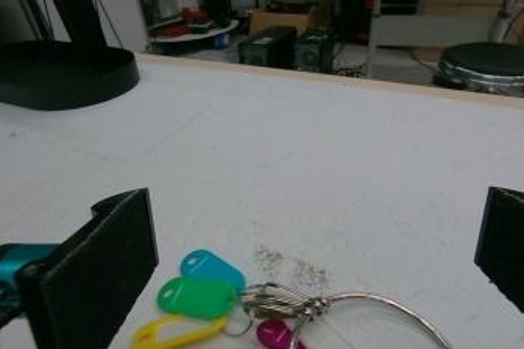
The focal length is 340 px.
Which one is more in the foreground, the green tag near (200, 298) or the black oval tray?
(A) the black oval tray (B) the green tag
=> B
The black oval tray near (44, 75) is how far from the green tag near (200, 298)?
(A) 20 inches (B) 29 inches
=> A
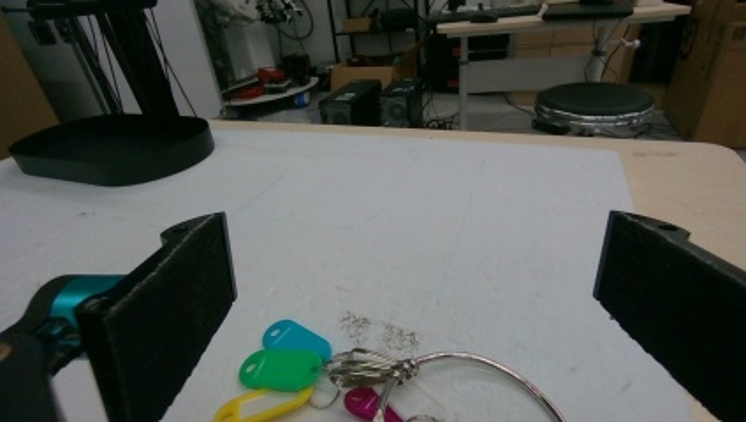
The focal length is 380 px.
The green tag near (278, 370) is how far from the blue tag near (289, 336)?
(A) 1 inch (B) 2 inches
=> A
